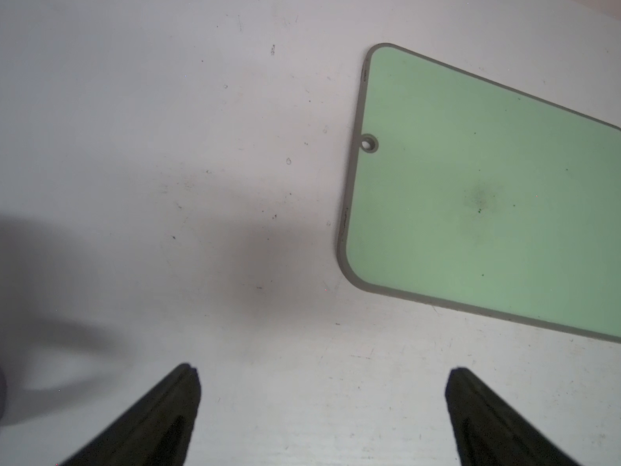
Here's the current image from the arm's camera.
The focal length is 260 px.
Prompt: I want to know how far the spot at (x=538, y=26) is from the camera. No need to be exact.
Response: 32 centimetres

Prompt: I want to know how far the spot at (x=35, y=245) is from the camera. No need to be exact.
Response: 18 centimetres

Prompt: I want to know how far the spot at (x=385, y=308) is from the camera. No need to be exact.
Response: 20 centimetres

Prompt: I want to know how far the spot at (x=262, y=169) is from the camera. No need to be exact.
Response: 22 centimetres

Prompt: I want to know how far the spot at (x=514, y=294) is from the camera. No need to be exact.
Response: 22 centimetres

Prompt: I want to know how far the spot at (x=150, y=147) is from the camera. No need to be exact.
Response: 21 centimetres

